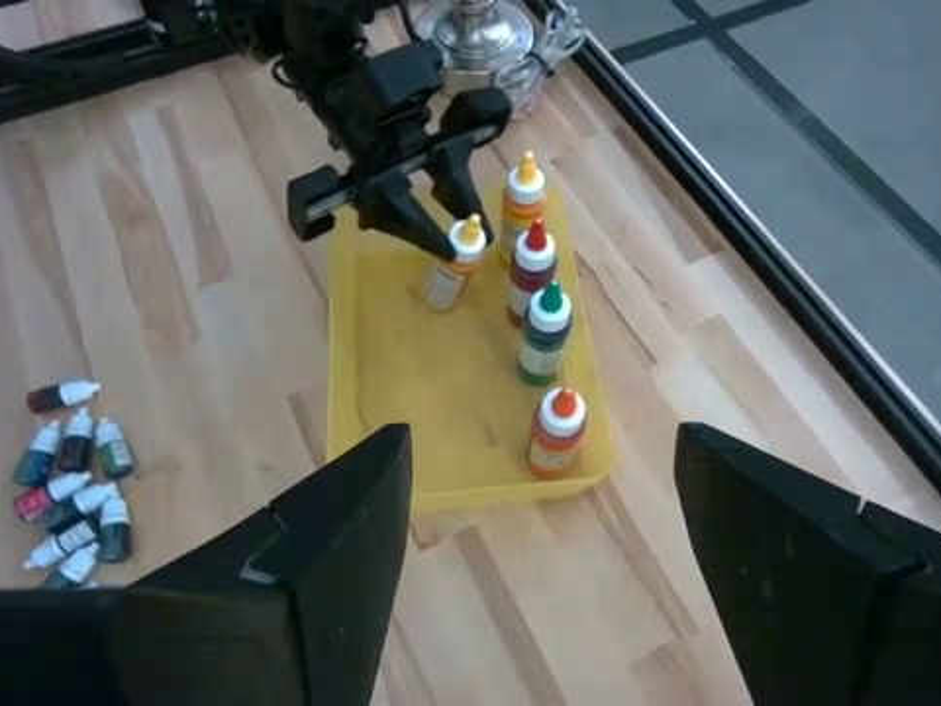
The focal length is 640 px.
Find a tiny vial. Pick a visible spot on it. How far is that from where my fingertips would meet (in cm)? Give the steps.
Where the fingertips would meet: at (557, 455), depth: about 10.9 cm
Tiny vial: at (32, 471), depth: about 44.6 cm
Forward = object depth - fingertip depth = 44.6 - 10.9 = 33.7 cm
Right of the fingertips: about -33.9 cm
Down from the fingertips: about 7.0 cm
Distance = sqrt(forward^2 + right^2 + down^2) = sqrt(33.7^2 + (-33.9)^2 + 7.0^2) = 48.3 cm
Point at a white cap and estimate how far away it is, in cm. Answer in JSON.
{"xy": [79, 391], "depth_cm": 48.0}
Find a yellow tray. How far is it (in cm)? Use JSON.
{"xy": [424, 363], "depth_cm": 51.2}
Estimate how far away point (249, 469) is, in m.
0.467
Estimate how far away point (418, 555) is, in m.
0.442
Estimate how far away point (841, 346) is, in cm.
50.9
